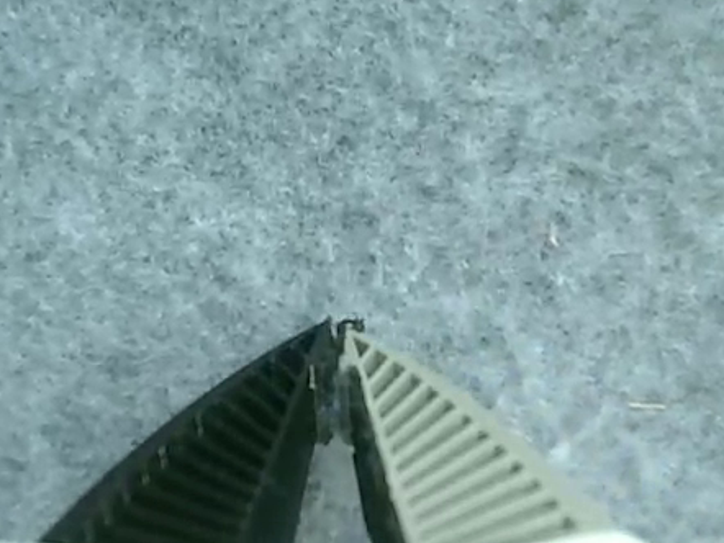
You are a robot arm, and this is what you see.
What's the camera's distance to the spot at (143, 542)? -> 8.2cm
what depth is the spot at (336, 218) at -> 12.4cm
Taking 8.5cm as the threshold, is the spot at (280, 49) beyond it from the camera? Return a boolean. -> True
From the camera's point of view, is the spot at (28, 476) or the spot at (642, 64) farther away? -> The spot at (28, 476)
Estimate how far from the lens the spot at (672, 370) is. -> 12.6cm
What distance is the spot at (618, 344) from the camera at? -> 12.5cm
